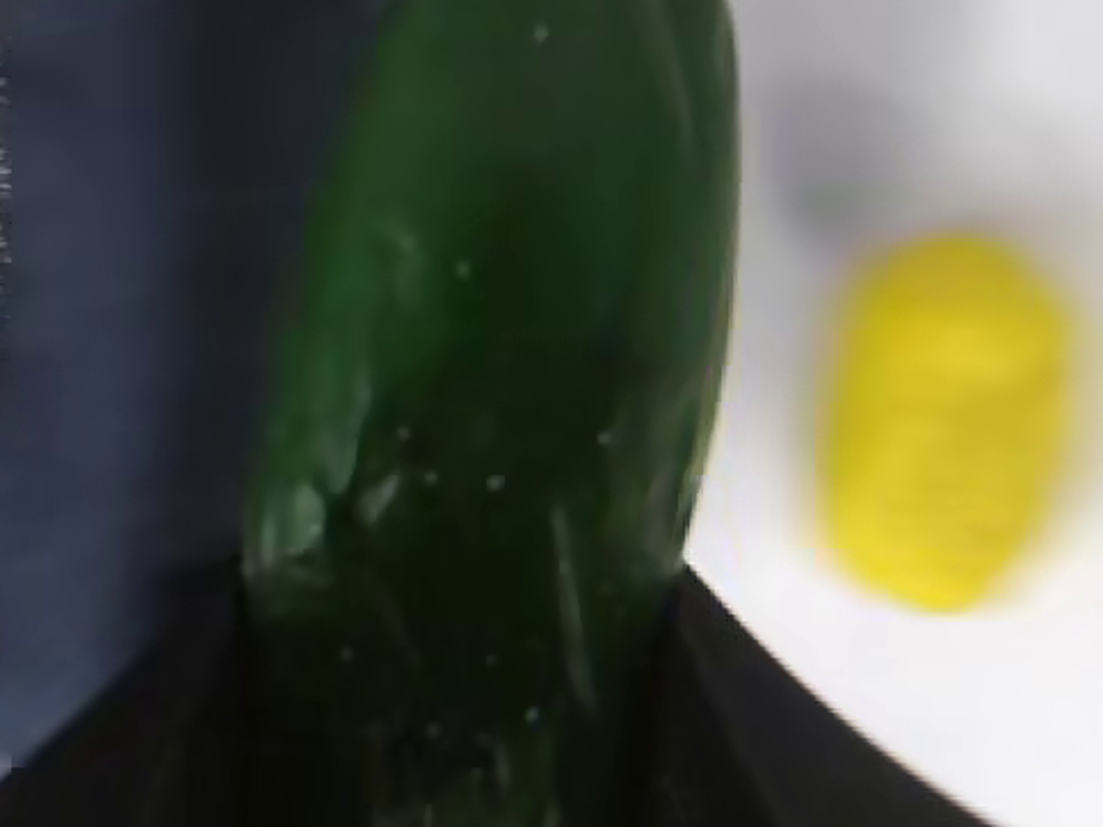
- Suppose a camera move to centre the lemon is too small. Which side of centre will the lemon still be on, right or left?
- Right
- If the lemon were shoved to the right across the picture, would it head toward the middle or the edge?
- The edge
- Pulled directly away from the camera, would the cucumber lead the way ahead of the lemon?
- No
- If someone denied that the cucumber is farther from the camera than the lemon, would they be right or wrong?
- Right
